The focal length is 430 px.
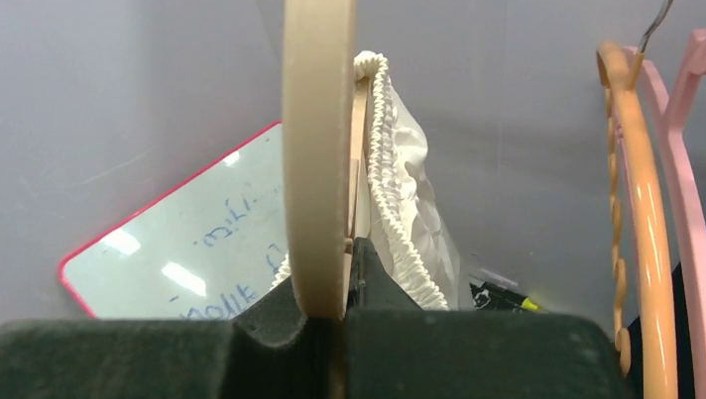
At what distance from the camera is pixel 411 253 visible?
0.171 meters

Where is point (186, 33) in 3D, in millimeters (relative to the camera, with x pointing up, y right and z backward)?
(248, -247, -643)

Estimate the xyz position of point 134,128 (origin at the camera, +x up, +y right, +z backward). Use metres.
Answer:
(0.105, -0.320, -0.636)

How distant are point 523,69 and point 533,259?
0.985 ft

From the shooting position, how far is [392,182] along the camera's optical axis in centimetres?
19.2

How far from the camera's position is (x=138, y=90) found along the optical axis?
0.624m

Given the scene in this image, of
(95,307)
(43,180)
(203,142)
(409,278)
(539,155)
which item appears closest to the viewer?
(409,278)

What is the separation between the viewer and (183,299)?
2.177 feet

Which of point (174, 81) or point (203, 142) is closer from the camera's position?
point (174, 81)

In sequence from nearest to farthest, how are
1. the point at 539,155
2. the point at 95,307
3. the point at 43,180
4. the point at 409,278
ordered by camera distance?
the point at 409,278 → the point at 539,155 → the point at 43,180 → the point at 95,307

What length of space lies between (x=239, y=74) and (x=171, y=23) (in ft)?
0.430

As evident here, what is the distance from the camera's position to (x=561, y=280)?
624mm

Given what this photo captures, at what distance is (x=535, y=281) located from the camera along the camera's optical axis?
667 millimetres

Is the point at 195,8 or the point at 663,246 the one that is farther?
the point at 195,8

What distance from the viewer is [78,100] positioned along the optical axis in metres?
0.578

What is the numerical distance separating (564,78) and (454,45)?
0.137m

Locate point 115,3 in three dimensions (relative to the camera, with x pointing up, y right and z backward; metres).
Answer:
(0.258, -0.312, -0.568)

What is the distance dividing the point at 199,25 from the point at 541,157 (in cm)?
52.9

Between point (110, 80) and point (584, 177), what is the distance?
2.074 feet

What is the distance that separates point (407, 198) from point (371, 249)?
71mm

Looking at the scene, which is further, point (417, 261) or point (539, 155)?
point (539, 155)

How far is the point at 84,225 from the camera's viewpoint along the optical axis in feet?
2.077

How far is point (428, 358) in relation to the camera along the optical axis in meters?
0.032
